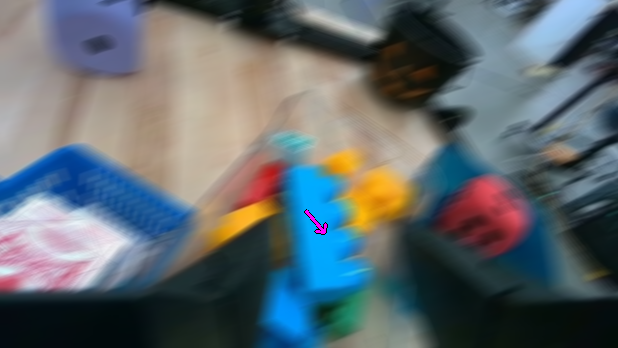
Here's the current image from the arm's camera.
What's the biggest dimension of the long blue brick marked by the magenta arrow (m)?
0.129

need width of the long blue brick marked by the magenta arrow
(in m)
0.059

